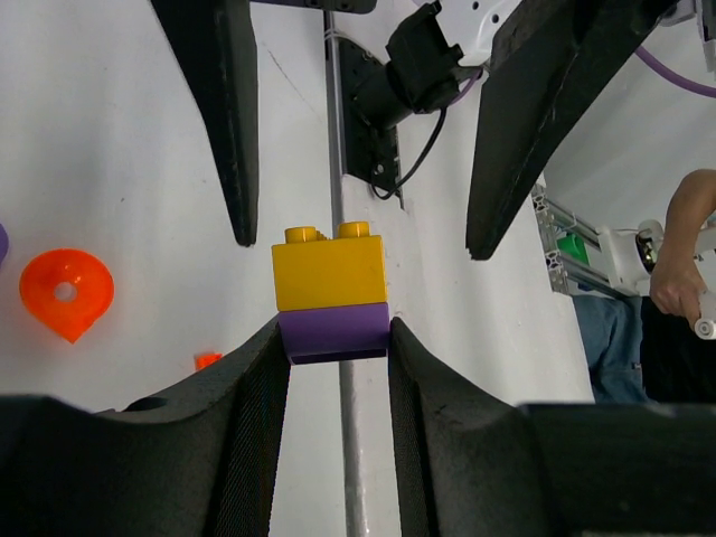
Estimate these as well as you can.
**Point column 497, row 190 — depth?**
129 mm

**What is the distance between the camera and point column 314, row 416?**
365 mm

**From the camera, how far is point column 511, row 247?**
736 mm

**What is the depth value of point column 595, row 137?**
1231 mm

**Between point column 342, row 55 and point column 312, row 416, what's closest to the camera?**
Point column 312, row 416

